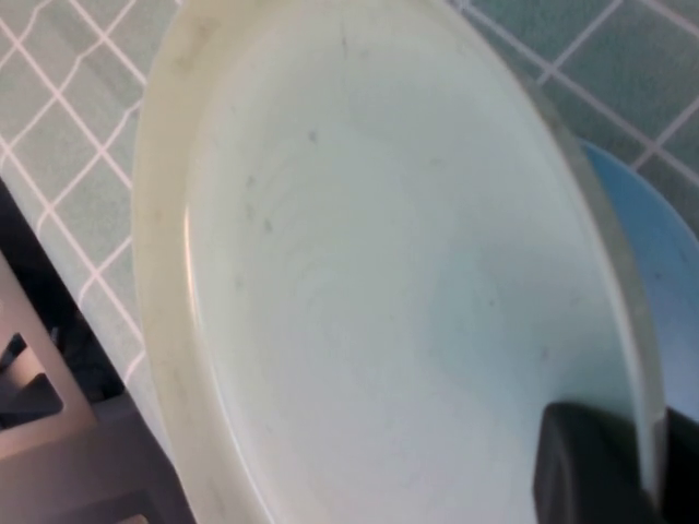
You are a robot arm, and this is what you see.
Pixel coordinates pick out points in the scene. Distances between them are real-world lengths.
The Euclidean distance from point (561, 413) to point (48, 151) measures 0.332 m.
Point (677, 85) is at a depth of 0.239 m.
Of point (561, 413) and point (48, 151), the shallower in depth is point (561, 413).
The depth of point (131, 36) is 0.351 m.
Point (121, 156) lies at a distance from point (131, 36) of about 0.066 m.
